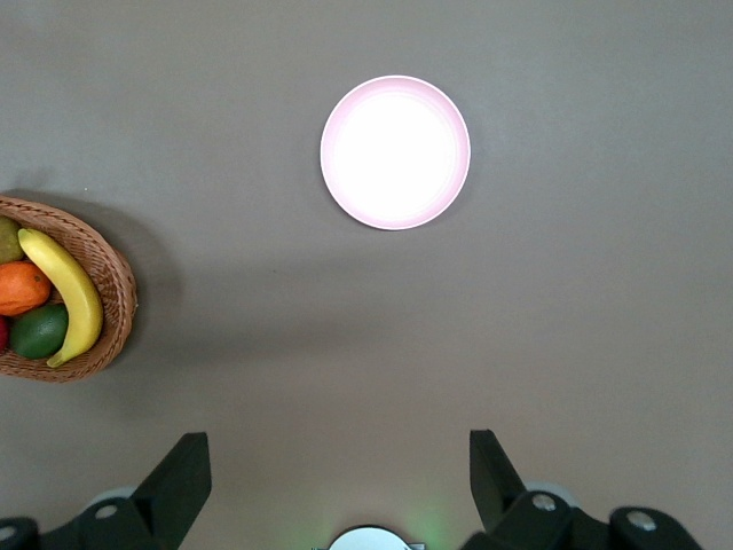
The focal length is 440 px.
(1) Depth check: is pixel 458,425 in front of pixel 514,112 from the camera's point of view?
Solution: Nope
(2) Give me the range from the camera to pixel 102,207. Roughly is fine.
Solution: The distance from the camera to pixel 102,207 is 63 cm.
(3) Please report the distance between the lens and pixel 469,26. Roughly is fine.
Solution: In camera coordinates, pixel 469,26 has a depth of 57 cm.
